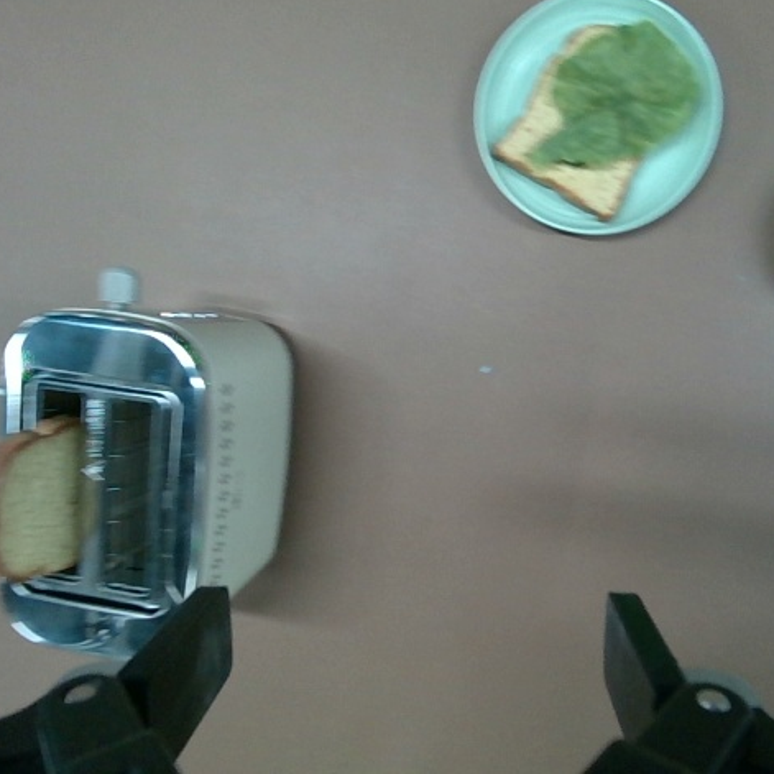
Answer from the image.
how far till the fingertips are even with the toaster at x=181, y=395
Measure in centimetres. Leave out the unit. 26.8
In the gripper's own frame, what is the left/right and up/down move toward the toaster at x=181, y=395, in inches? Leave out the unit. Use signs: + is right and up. (-7.0, 1.3)
